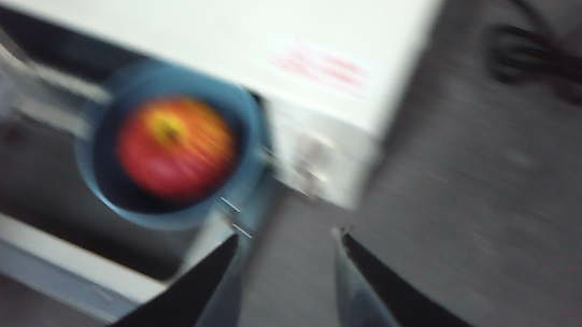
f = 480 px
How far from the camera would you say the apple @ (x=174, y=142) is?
About 303 mm

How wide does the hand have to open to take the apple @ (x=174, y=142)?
About 70 mm

